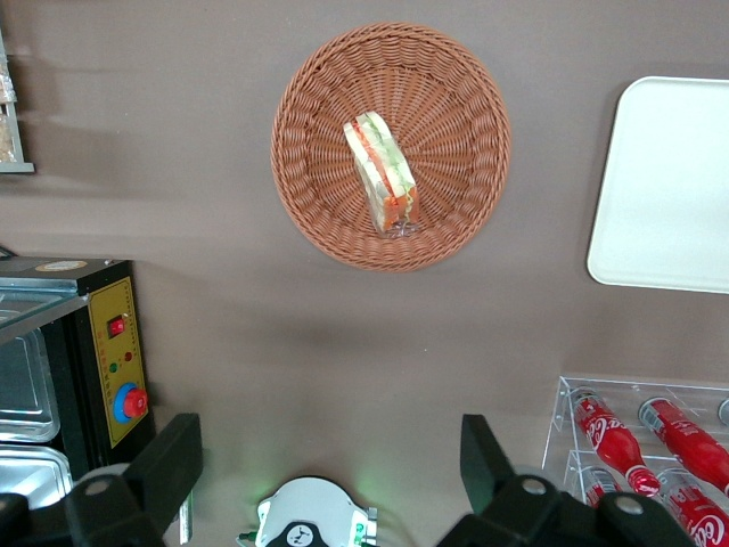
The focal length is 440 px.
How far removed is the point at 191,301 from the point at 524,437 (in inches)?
21.76

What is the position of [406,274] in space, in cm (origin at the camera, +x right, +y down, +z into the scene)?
(5.5, -0.8, 63.1)

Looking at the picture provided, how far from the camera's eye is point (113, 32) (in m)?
0.57

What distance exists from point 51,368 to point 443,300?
52.4 centimetres

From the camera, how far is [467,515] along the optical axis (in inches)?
3.48

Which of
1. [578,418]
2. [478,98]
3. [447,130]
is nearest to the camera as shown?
[478,98]

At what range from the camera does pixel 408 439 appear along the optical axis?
0.70m

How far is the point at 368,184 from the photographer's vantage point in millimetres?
512

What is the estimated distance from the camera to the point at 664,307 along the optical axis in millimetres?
617

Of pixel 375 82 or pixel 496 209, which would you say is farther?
pixel 496 209

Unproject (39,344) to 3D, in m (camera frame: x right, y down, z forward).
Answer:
(-0.420, 0.083, 0.562)

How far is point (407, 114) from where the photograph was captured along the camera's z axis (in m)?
0.57

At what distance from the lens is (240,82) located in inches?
22.86

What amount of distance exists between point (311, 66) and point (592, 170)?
38.3cm

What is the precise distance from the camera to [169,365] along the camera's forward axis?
0.70 meters

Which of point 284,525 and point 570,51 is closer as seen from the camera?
point 570,51

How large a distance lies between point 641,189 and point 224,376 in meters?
0.66

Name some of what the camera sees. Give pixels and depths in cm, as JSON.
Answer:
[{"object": "sandwich", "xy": [381, 173], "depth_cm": 49.1}, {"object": "tray", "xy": [666, 182], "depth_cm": 57.2}]
